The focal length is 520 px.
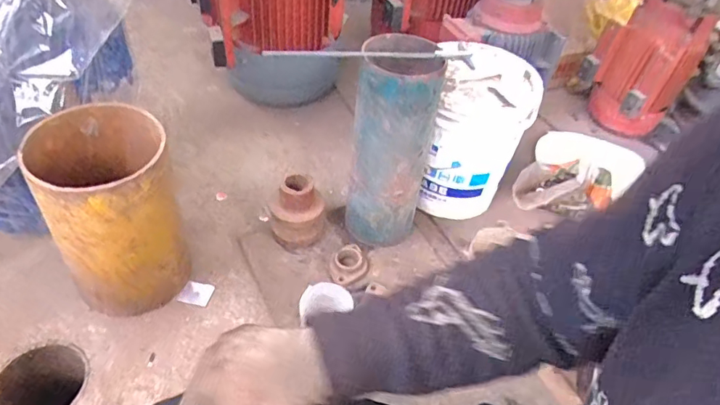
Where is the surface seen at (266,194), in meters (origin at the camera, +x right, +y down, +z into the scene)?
(-0.224, -0.018, 1.260)

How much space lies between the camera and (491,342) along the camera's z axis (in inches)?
17.28

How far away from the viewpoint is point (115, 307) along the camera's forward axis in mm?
962

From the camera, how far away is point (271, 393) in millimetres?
404

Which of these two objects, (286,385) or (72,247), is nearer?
(286,385)

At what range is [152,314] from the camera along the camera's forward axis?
3.311 ft

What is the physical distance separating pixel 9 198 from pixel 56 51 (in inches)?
12.03

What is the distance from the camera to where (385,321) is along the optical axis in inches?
17.04

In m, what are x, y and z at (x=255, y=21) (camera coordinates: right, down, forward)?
(-0.251, -0.437, 1.265)

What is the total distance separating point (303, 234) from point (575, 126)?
3.249 feet

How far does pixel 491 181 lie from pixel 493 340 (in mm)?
808

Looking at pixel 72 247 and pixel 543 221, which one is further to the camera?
pixel 543 221

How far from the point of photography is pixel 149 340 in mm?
973

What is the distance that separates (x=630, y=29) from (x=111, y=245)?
1.413 meters

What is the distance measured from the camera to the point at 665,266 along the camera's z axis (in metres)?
0.273

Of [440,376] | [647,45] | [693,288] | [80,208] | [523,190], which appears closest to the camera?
[693,288]

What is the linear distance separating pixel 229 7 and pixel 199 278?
0.642m

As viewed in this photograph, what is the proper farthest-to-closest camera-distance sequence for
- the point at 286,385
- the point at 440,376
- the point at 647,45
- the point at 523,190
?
the point at 647,45 → the point at 523,190 → the point at 440,376 → the point at 286,385

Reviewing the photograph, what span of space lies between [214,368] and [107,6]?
2.292 feet

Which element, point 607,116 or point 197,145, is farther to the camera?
point 607,116

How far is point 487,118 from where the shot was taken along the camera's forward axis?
1.170m

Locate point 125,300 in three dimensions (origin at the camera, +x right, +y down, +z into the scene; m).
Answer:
(-0.428, 0.179, 0.956)

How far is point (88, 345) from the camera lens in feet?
3.123
